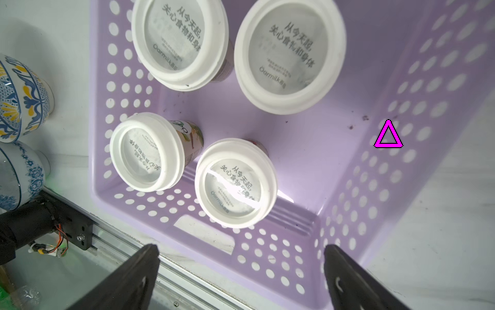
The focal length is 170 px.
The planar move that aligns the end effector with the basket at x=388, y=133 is 11.9 centimetres to the right and 3.9 centimetres up.
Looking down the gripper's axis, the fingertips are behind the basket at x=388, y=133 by 7.1 centimetres.
